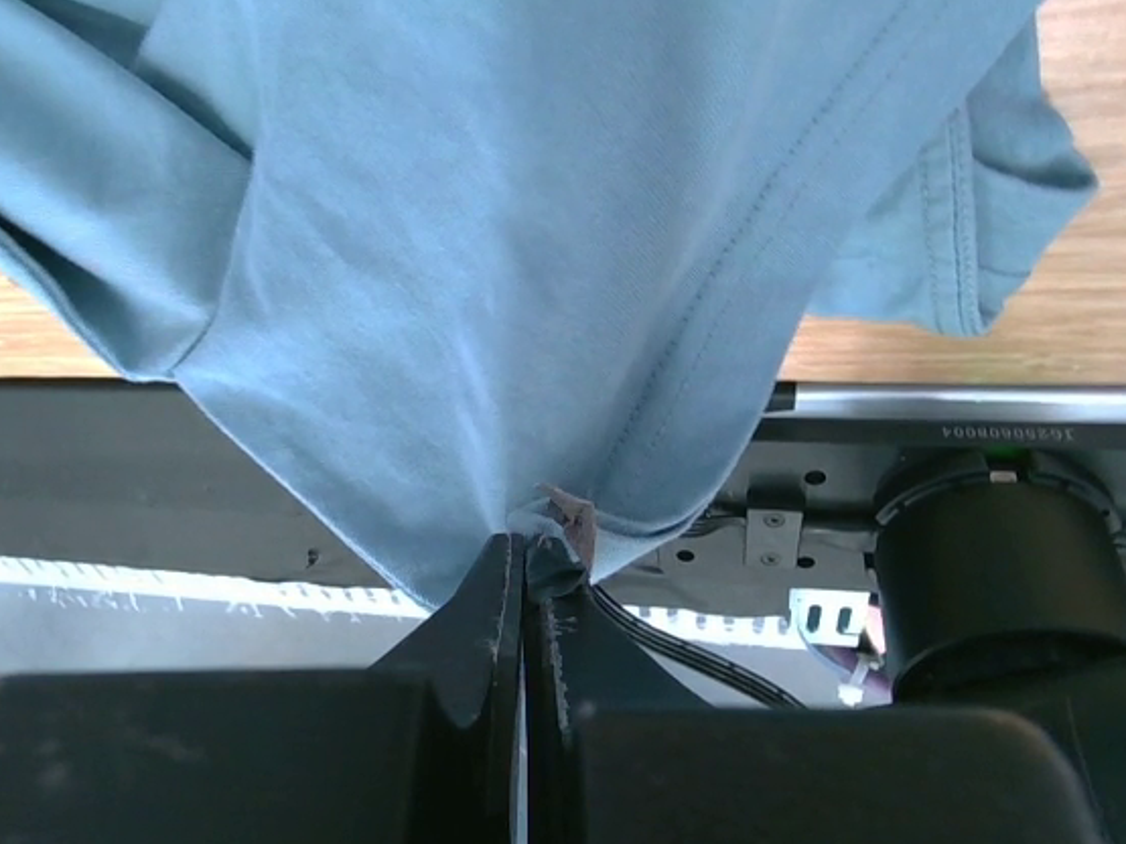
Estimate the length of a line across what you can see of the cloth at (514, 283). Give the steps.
True span: about 24.8 cm
Edge pixels: (19, 283), (1019, 283)
Apparent span = 1019 - 19 = 1000 px
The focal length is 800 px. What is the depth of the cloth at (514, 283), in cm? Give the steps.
Distance = focal length * true span / apparent span = 800 * 24.8 / 1000 = 19.8 cm
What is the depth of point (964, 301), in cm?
19.0
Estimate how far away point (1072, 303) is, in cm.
19.8
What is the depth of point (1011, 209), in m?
0.18
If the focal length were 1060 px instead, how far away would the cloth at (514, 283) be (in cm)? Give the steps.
Distance = focal length * true span / apparent span = 1060 * 24.8 / 1000 = 26.3 cm
